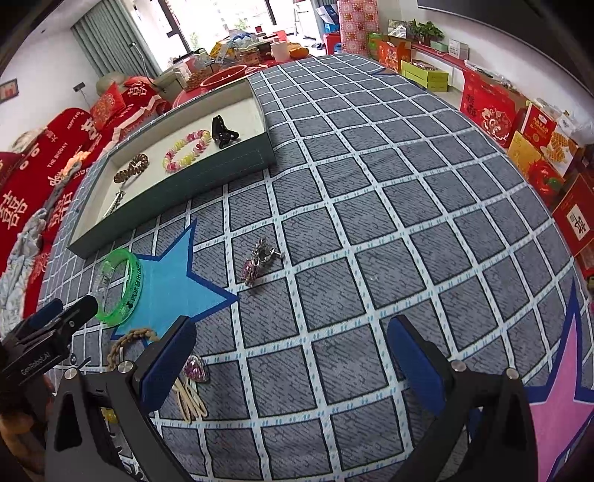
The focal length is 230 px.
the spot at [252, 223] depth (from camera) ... 17 cm
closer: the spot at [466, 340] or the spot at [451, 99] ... The spot at [466, 340]
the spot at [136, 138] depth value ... 29 cm
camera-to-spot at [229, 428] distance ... 10 cm
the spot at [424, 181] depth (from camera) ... 15 cm
